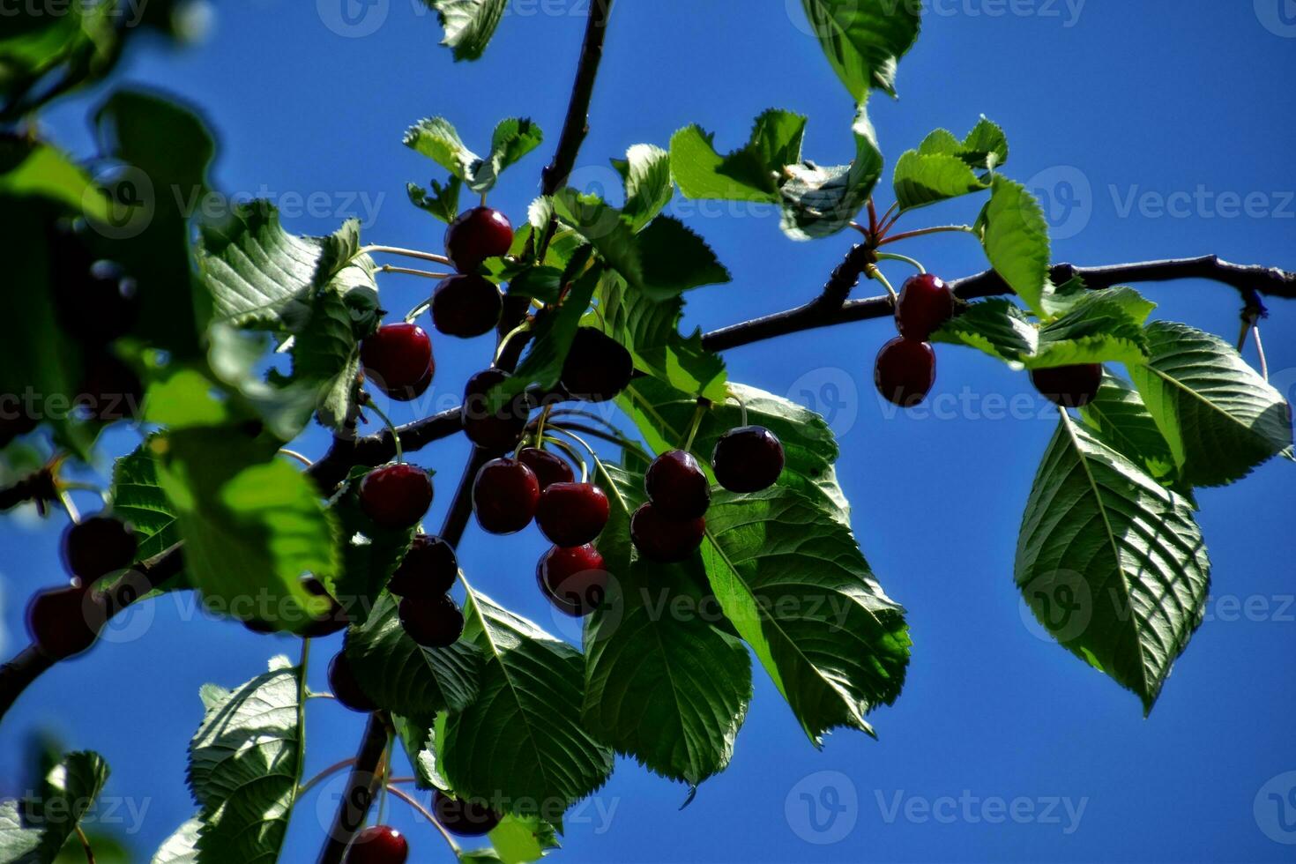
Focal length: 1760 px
Judging by eye, the green leaf @ <659, 659> is 48.0 cm from the camera.
The surface at <247, 521> lies at roughly 28.4 cm from the camera.
The dark red cherry @ <488, 421> lies at roughly 44.6 cm from the camera.
A straight line from the green leaf @ <659, 659> to the surface at <425, 577> would be 7.2 cm long.
Between the surface at <243, 266> and the surface at <136, 242>, the object deeper in the scene is the surface at <243, 266>.
